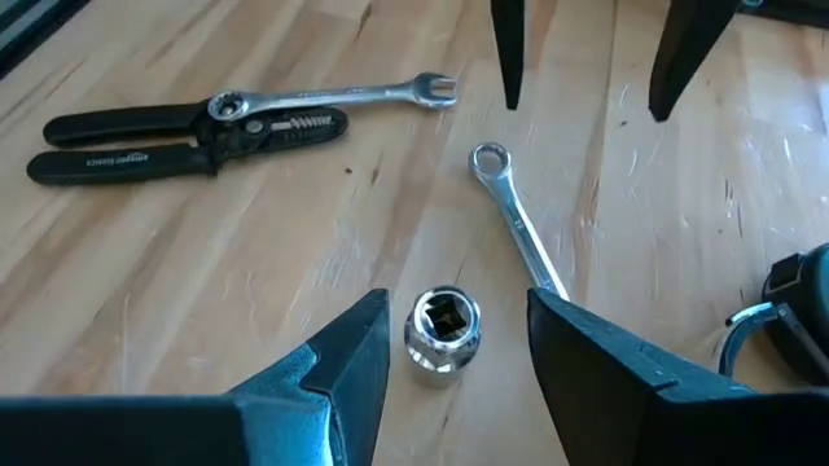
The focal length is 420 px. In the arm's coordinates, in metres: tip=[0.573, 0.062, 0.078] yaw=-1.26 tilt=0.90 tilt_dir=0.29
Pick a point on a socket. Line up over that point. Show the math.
Socket: at (443, 332)
Going straight down, the gripper lands at: (454, 337)
Offset right in the picture ~ -0.004 m
Offset up in the picture ~ 0.002 m
Picture right, in the arm's axes = (cos(yaw), sin(yaw)) = (cos(-1.26), sin(-1.26)) = (0.306, -0.952)
Picture up, in the arm's axes = (-sin(yaw), cos(yaw)) = (0.952, 0.306)
Move = offset right * picture right + offset up * picture up = -0.004 * (0.306, -0.952) + 0.002 * (0.952, 0.306) = (0.001, 0.004) m
Target = tip + move = (0.573, 0.062) + (0.001, 0.004) = (0.574, 0.066) m
Distance to move = sqrt(0.001**2 + 0.004**2) = 0.004 m
Lined up already (within 0.02 m)? 0.004 < 0.02, so yes
